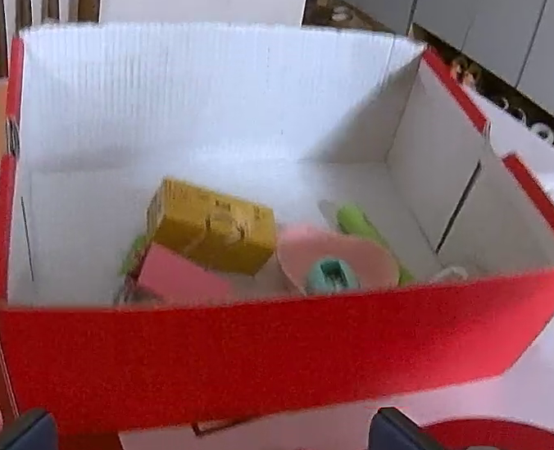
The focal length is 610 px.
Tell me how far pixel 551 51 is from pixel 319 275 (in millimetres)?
2147

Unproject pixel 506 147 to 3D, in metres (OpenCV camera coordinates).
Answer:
(0.231, -0.080, 0.582)

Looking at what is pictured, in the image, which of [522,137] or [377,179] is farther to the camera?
[522,137]

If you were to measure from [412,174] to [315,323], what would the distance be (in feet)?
0.774

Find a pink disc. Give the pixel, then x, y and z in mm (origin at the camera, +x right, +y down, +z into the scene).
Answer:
(374, 265), at (58, 24, 364)

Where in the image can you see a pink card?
[184, 279]

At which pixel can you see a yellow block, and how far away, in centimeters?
[213,225], 33.9 centimeters

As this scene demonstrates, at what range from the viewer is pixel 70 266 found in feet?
1.131

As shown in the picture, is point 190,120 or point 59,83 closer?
point 59,83

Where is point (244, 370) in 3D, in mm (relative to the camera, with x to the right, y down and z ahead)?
(-13, 62, 257)

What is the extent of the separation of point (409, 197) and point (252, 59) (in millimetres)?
155

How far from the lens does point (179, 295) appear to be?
0.998 feet

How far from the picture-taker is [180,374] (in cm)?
24.7

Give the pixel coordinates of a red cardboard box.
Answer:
(262,356)

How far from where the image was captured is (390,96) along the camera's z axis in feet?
1.446

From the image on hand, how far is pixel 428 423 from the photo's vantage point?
0.316 metres

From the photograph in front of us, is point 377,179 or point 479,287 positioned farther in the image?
point 377,179

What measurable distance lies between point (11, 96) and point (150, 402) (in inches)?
6.48

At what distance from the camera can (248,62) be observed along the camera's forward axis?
39.3 centimetres

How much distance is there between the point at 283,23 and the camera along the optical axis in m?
1.436

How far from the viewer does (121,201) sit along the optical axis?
39.3 centimetres
